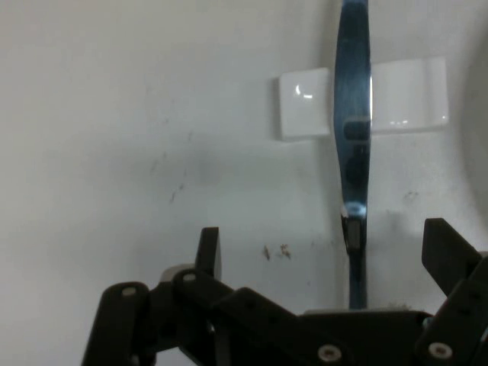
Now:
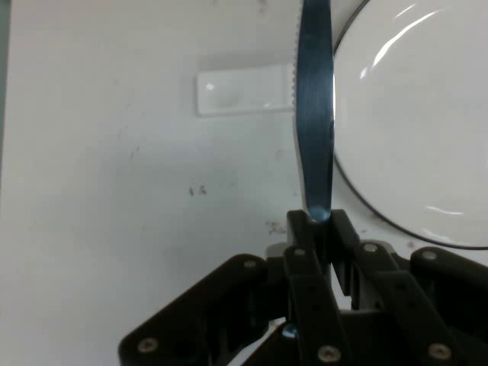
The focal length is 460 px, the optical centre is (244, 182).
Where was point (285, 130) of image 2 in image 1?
[418, 161]
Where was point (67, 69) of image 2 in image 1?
[74, 69]
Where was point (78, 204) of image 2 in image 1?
[93, 269]
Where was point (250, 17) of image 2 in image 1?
out of view
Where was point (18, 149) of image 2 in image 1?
[2, 187]
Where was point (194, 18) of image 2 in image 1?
out of view
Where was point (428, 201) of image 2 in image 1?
out of view
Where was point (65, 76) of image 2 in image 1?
[72, 80]
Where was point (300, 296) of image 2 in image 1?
on the gripper
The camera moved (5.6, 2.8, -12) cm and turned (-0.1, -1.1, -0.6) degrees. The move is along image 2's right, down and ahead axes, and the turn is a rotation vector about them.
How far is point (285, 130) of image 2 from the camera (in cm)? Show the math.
Match in image 1: (418, 161)
Lens distortion: small
With the camera's turn undone = (418, 161) rotated by (0.1, 1.1, 0.6) degrees = (428, 162)
Shift in x = 428 - 285 = 143 px
Pixels from centre = 428 - 244 = 184 px
Depth = (focal length * move right - pixels from centre * move ahead) / shift = (460 * 5.6 - 184 * (-12)) / 143 = (2576 - (-2208)) / 143 = 4784 / 143 = 33.5 cm
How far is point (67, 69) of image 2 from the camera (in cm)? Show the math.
Match in image 1: (74, 69)
Lens distortion: small
With the camera's turn undone = (74, 69) rotated by (0.1, 1.1, 0.6) degrees = (85, 67)
Shift in x = 85 - 67 = 18 px
Pixels from centre = 85 - 244 = -159 px
Depth = (focal length * move right - pixels from centre * move ahead) / shift = (460 * 5.6 - (-159) * (-12)) / 18 = (2576 - 1908) / 18 = 668 / 18 = 37.1 cm
